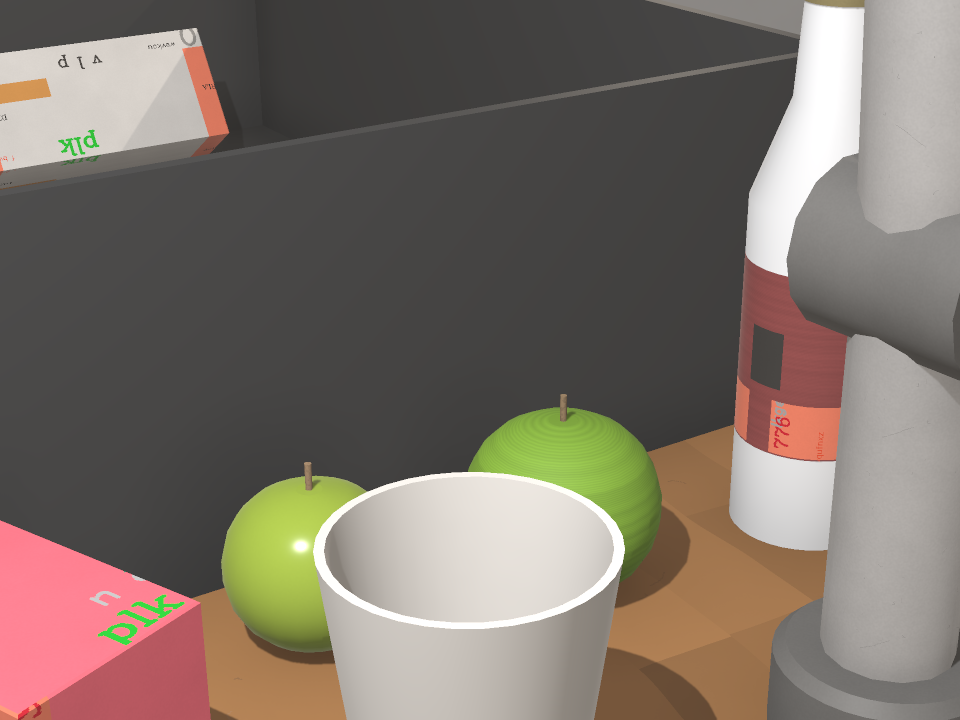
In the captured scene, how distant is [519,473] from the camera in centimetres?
58.3

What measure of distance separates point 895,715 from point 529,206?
25.2cm

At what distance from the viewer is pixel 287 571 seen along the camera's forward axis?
0.551 m

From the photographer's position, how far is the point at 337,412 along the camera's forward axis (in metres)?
0.626

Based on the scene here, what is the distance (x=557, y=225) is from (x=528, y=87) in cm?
28.4

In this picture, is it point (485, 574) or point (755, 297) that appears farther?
point (755, 297)

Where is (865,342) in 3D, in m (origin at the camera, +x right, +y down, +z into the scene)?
(0.112, -0.005, 0.472)

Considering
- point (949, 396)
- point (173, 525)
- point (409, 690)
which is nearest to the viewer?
point (409, 690)

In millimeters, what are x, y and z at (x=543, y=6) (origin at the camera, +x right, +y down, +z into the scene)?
(35, -195, 892)

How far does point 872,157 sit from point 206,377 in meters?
0.259

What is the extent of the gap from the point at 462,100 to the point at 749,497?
412 millimetres

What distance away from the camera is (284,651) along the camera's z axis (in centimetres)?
58.4

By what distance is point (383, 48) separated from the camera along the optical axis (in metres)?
1.052

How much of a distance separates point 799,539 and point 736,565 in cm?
3.0

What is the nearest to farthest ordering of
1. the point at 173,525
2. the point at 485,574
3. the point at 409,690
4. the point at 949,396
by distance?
1. the point at 409,690
2. the point at 949,396
3. the point at 485,574
4. the point at 173,525

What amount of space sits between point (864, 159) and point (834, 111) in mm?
142

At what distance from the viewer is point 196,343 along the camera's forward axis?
582 mm

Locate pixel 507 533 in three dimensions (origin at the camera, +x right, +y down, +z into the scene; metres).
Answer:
(0.008, 0.053, 0.492)

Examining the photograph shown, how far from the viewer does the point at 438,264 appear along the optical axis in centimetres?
63.0

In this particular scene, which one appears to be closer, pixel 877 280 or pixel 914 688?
pixel 877 280

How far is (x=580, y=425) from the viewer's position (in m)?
0.596

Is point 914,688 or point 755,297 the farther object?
point 755,297

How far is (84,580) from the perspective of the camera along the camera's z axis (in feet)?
1.573
